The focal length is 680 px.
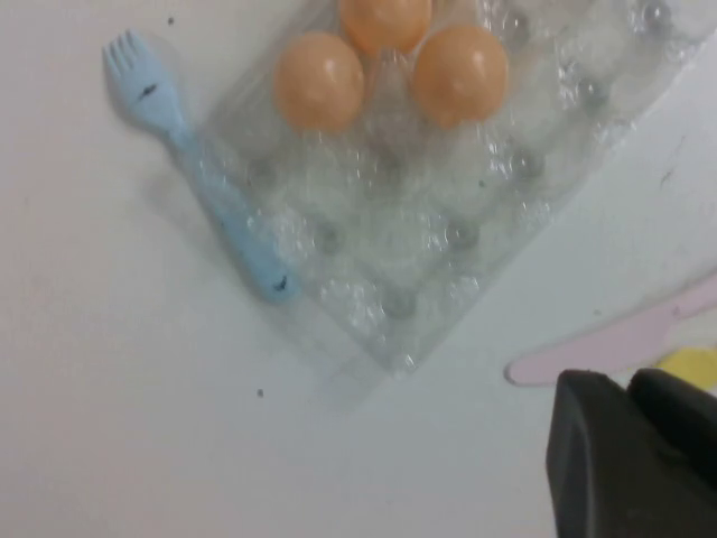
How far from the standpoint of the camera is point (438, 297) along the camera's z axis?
35.9 centimetres

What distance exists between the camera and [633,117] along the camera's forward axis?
35.4 centimetres

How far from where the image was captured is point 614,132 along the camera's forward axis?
354 millimetres

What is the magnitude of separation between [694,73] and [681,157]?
4.4 centimetres

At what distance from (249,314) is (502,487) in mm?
161

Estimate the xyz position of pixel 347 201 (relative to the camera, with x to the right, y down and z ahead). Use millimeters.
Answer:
(-7, -40, 364)

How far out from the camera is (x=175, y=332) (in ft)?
1.23

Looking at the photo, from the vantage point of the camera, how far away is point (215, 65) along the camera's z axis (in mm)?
378

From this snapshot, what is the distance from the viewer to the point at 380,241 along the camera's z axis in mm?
362

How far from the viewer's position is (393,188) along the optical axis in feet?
1.18

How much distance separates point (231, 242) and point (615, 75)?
220mm

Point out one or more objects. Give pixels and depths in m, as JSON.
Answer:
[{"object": "egg", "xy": [319, 82], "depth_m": 0.327}, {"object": "box", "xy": [448, 224], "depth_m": 0.360}]

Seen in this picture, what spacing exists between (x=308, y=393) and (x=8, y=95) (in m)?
0.24

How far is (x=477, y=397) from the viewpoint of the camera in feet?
1.17

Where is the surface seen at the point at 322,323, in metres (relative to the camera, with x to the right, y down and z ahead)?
(-0.021, 0.026, 0.366)
